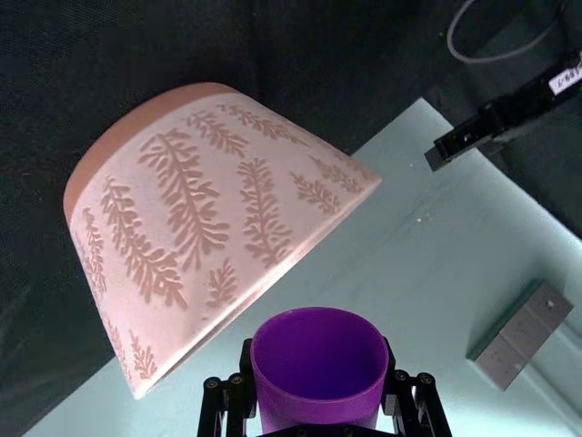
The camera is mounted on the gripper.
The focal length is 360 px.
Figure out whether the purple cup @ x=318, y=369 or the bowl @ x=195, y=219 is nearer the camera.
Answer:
the bowl
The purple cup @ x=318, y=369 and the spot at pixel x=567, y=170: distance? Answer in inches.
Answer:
approximately 33 inches
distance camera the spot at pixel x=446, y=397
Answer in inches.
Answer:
approximately 31 inches
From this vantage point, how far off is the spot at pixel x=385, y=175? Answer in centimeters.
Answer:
approximately 88 centimeters
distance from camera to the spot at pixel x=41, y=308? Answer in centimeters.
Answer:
approximately 21 centimeters
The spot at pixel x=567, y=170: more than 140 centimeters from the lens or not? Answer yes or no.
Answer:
no
